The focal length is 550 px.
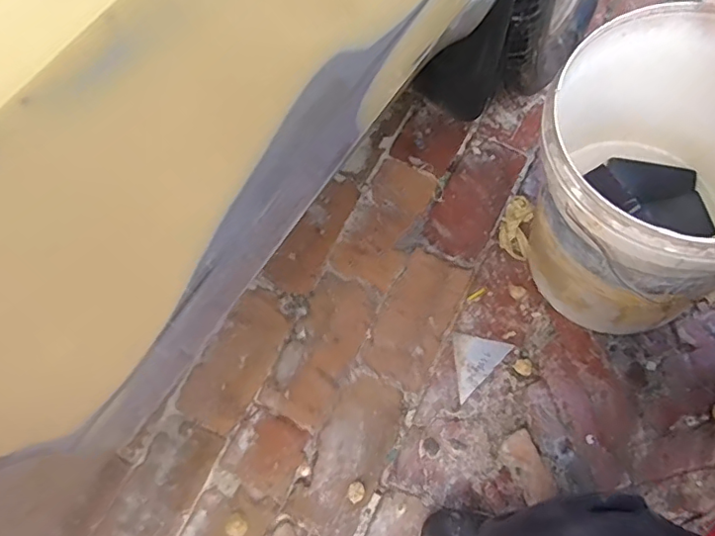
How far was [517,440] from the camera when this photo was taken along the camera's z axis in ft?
2.471

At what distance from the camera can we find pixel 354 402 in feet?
2.667

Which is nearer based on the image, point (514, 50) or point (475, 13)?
point (475, 13)

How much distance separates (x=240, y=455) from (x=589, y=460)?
1.605ft

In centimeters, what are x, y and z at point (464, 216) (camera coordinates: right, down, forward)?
(17.9, -8.6, 90.0)

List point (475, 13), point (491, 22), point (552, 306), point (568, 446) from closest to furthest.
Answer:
point (475, 13) → point (491, 22) → point (568, 446) → point (552, 306)

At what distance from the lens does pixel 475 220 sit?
0.894 metres

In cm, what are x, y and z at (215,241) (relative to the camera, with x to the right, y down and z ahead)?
(-8.5, -1.6, 34.0)

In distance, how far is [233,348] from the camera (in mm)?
857

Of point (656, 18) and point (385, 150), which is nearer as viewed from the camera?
point (656, 18)

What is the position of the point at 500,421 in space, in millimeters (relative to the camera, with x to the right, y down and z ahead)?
(207, 220, 769)

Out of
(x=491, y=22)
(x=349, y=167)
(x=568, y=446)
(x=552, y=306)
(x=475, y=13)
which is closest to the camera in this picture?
(x=475, y=13)

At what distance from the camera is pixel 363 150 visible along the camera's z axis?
0.952 meters

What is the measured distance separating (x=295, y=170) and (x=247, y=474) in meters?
0.553

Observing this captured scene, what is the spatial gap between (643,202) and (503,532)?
1.801 feet

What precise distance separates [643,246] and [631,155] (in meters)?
0.305

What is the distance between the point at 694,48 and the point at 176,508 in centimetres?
88.4

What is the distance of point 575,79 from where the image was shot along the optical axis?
27.26 inches

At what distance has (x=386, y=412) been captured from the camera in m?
0.800

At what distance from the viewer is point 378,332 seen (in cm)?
84.5

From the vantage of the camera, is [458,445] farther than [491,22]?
Yes

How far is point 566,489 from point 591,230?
0.374 meters

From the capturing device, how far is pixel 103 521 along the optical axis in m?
0.783
